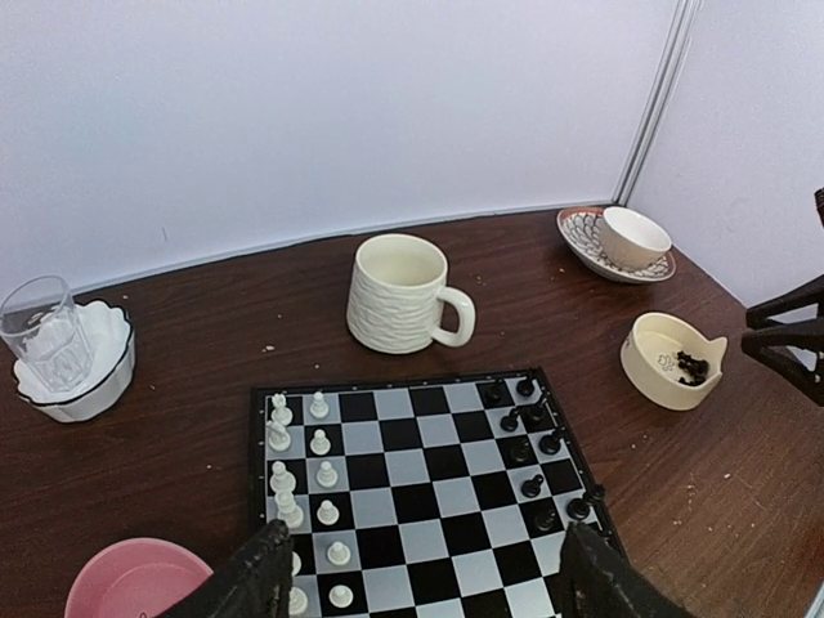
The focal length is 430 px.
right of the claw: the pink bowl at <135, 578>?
No.
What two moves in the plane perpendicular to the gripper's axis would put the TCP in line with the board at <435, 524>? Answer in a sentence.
Aligning the claw with the board at <435, 524> in the tool frame takes 6 mm right and 174 mm down.
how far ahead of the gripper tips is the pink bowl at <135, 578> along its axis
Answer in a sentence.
Ignoring sideways offset, the pink bowl at <135, 578> is ahead of the fingertips along the gripper's pointing direction by 65 mm.
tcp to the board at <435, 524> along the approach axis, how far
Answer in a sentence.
The axial distance from the jaws to the board at <435, 524> is 147 mm.
